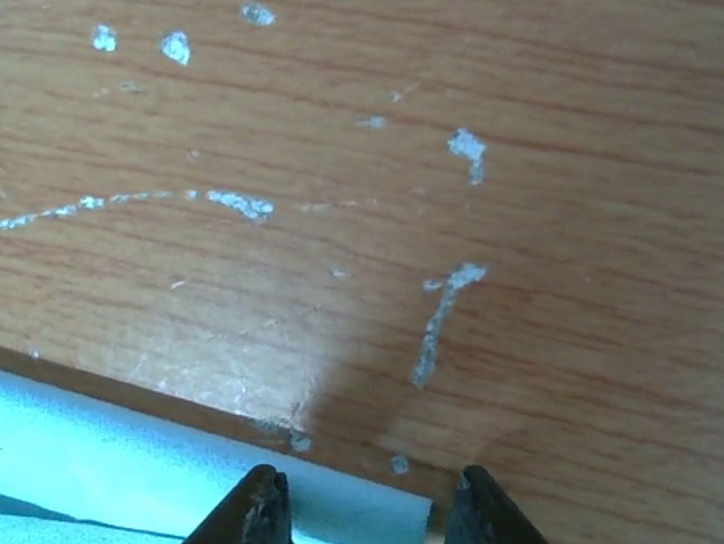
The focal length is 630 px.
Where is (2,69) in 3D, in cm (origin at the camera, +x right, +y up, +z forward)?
(-5.8, 3.3, 10.0)

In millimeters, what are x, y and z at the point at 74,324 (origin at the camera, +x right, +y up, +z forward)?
(-50, -9, 107)

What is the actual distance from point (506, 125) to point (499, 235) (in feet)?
0.048

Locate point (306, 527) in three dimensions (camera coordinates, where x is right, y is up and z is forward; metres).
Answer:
(-0.009, -0.041, 0.100)

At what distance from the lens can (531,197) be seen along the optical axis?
0.084 meters

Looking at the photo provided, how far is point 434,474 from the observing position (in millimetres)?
97

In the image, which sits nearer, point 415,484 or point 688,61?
point 688,61

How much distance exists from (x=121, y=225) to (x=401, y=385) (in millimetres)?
51

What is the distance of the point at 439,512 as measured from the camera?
3.85 inches

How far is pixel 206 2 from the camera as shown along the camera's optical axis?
0.089 meters

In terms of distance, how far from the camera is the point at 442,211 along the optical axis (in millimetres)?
87

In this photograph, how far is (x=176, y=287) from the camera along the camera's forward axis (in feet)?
0.330

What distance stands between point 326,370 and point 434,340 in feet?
0.059

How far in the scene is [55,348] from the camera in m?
0.109

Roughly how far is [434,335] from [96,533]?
72 mm

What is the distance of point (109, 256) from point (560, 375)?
7.3 cm

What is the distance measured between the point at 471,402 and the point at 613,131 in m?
0.043

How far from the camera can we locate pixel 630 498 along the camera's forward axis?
9.0 cm

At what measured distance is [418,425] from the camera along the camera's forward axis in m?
0.095
